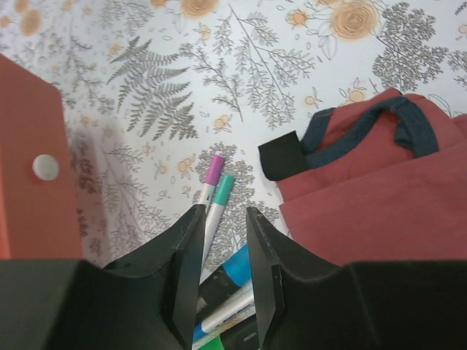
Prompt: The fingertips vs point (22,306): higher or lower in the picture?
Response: In the picture, the fingertips appear higher than point (22,306).

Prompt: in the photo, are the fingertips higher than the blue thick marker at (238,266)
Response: Yes.

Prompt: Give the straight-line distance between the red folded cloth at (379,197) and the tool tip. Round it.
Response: Something like 0.14 m.

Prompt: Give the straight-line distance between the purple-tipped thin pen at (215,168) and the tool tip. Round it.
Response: Something like 0.14 m.

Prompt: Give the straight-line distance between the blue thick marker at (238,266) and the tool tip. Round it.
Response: Something like 0.13 m.

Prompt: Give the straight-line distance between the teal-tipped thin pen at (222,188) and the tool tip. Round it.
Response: Something like 0.13 m.

